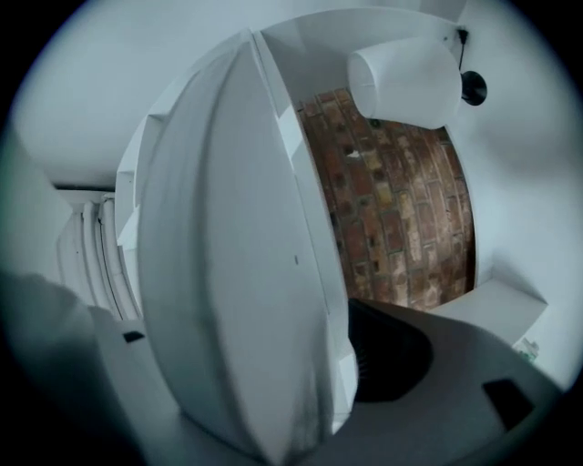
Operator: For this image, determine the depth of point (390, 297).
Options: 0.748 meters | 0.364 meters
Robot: 0.364 meters
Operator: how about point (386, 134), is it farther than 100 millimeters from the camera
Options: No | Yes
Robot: Yes
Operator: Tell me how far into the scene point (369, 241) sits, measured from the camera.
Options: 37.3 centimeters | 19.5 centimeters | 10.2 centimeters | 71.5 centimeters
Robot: 37.3 centimeters
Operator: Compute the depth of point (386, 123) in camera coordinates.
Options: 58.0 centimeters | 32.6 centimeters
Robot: 32.6 centimeters
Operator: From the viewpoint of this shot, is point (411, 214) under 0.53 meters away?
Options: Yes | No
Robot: Yes
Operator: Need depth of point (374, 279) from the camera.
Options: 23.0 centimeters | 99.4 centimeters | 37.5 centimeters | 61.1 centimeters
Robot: 37.5 centimeters
